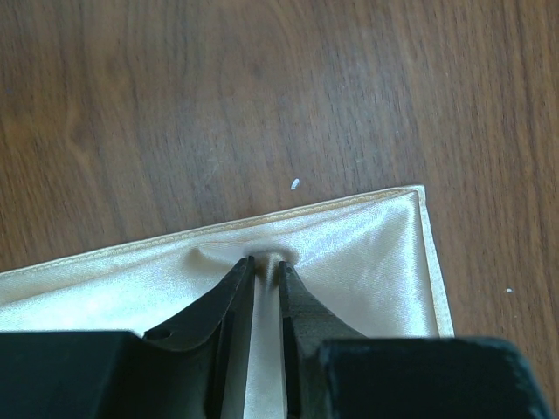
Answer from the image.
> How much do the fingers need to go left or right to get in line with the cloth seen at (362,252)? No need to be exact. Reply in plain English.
My estimate is 4cm to the right.
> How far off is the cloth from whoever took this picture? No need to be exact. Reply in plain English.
Roughly 15cm.
